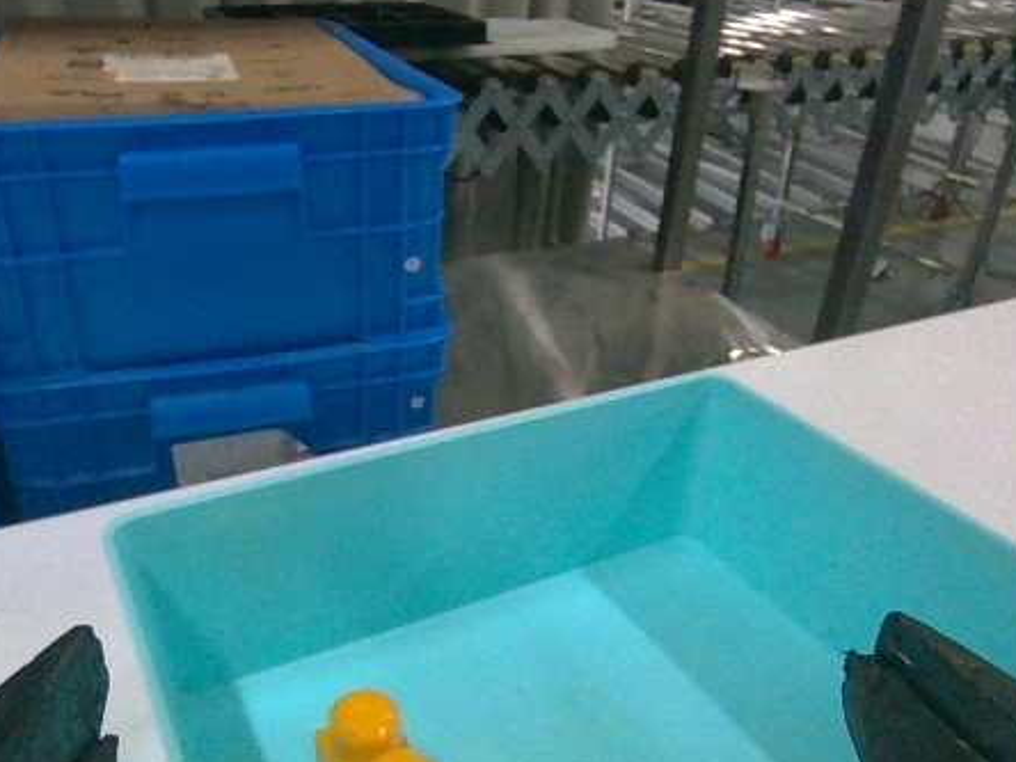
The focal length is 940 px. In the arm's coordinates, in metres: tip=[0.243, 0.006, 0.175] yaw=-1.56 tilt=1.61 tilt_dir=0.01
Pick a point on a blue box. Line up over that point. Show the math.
Blue box: pixel (413, 458)
Spot straight below the gripper: below the image
Error right in the image ≈ -0.008 m
Error up in the image ≈ 0.293 m
Image right, in the arm's axes = (cos(yaw), sin(yaw)) = (cos(-1.56), sin(-1.56)) = (0.011, -1.000)
Image up, in the arm's axes = (-sin(yaw), cos(yaw)) = (1.000, 0.011)
Move = error right × image right + error up × image up = -0.008 × (0.011, -1.000) + 0.293 × (1.000, 0.011) = (0.293, 0.011) m
Goal = tip + move = (0.243, 0.006) + (0.293, 0.011) = (0.536, 0.017) m
Distance to move = √(0.293² + 0.011²) = 0.293 m
Lined up already (within 0.02 m)? 0.293 ≥ 0.02, so no
